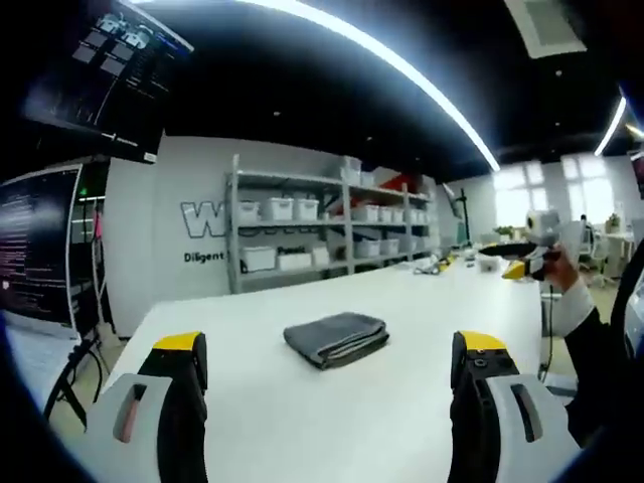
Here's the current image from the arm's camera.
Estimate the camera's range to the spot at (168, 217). 212 centimetres
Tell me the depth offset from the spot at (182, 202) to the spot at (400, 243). 180 centimetres
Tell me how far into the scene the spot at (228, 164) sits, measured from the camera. 263 centimetres
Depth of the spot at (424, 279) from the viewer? 109 centimetres
